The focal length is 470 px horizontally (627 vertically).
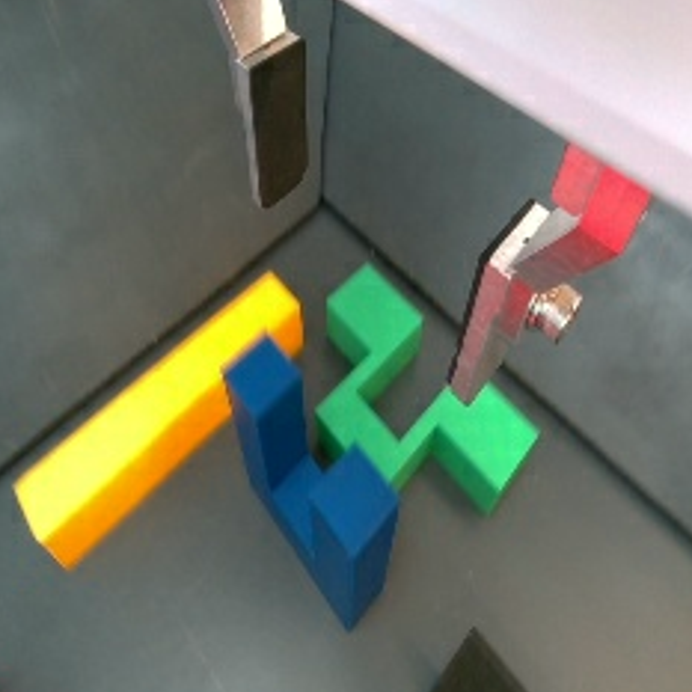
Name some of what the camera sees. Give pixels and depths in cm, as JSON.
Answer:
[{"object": "green block", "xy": [366, 426], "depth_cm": 30.5}]

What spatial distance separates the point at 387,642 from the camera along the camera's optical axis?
0.271 meters

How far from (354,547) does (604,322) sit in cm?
22.8

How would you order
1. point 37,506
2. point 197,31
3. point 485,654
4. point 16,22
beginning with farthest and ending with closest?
point 197,31 > point 16,22 > point 37,506 > point 485,654

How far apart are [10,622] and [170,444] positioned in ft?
0.393

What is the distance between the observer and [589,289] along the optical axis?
0.328 m

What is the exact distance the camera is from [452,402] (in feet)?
1.035

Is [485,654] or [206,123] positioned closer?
[485,654]

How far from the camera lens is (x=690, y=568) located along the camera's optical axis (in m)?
0.295

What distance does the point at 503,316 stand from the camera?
0.118 meters

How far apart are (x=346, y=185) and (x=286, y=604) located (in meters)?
0.274

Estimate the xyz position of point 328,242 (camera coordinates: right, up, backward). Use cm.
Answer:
(-1.7, 7.1, -42.8)

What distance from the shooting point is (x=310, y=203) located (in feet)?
1.451

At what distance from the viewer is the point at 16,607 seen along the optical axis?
0.275 metres

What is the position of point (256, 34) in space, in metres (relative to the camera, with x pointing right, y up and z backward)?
(-0.024, 0.063, -0.125)

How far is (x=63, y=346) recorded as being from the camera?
0.329 m

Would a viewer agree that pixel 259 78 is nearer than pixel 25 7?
Yes

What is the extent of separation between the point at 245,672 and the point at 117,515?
115mm
